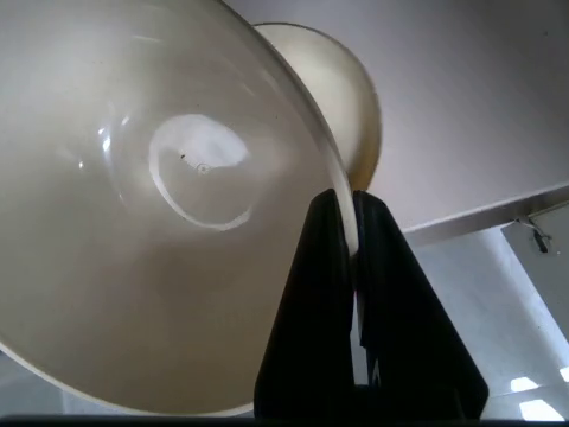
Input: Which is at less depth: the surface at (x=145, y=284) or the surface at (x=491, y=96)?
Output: Weighing the surface at (x=145, y=284) against the surface at (x=491, y=96) for camera distance, the nearer is the surface at (x=145, y=284).
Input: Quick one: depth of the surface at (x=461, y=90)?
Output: In camera coordinates, the surface at (x=461, y=90) has a depth of 23.0 cm.
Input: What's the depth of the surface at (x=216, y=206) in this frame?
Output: The estimated depth of the surface at (x=216, y=206) from the camera is 18.4 cm.
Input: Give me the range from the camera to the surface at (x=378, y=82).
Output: The image puts the surface at (x=378, y=82) at a depth of 25.1 cm.
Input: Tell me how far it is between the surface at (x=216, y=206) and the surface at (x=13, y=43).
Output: Taking depth into account, the surface at (x=216, y=206) and the surface at (x=13, y=43) are 9.5 cm apart.
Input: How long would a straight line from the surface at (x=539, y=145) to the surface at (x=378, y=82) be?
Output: From the surface at (x=539, y=145) to the surface at (x=378, y=82) it is 10.6 cm.
